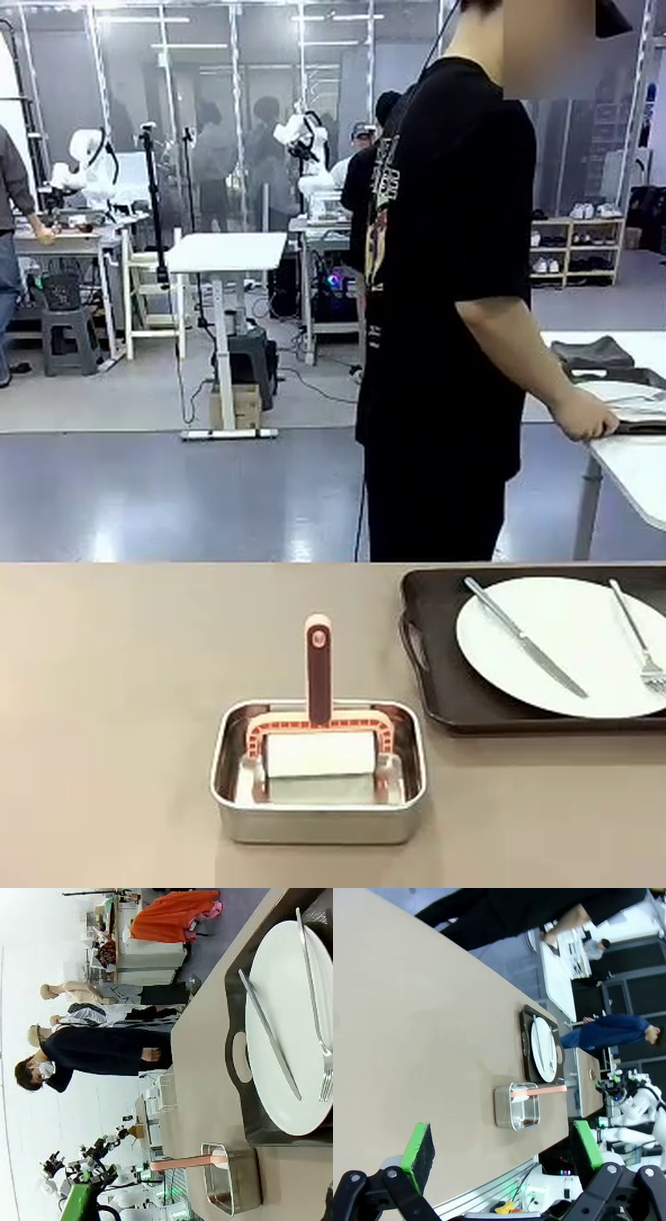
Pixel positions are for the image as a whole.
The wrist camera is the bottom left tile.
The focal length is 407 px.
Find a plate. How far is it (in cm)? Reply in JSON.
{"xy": [298, 1023], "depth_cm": 47.8}
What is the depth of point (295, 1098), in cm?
50.4
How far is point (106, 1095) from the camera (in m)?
4.496
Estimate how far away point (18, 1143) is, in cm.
415.5
